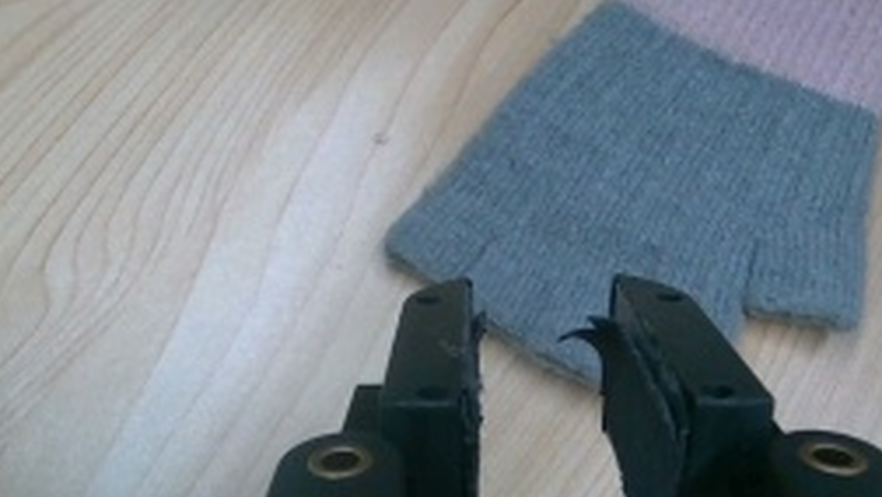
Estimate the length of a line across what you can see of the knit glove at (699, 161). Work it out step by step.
True size ≈ 10.5 cm
Edges: (490, 122), (865, 192)
Size in the image = √((865 − 490)² + (192 − 122)²) = 381 px
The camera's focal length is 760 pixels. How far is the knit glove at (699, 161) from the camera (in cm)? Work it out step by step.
Distance from the camera = focal length × true size ÷ size in the image = 760 × 10.5 ÷ 381 = 20.9 cm
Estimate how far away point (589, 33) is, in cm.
22.8
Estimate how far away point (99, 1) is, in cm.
22.4
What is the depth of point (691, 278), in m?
0.198
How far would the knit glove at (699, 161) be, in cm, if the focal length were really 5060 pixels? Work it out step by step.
Distance from the camera = focal length × true size ÷ size in the image = 5060 × 10.5 ÷ 381 = 139.4 cm
